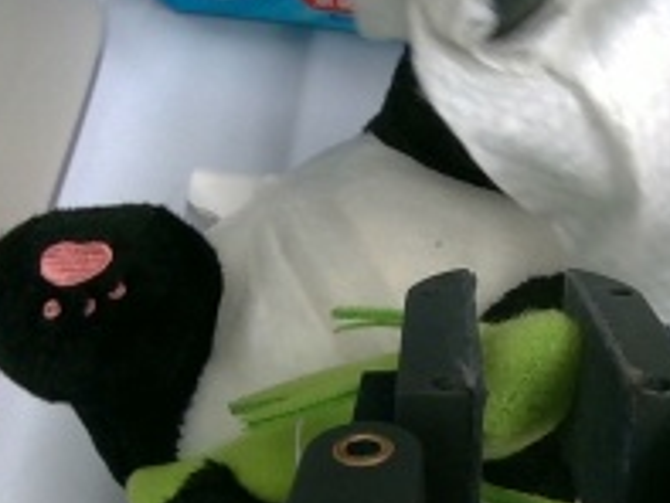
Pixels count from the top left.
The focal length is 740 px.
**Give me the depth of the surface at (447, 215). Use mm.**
about 156 millimeters

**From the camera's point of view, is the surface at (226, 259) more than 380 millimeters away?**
no

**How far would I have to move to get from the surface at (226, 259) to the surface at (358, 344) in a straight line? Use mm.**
about 41 millimeters

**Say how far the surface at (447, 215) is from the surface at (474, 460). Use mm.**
about 87 millimeters

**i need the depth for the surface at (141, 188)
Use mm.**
about 307 millimeters

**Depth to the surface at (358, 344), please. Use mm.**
about 151 millimeters

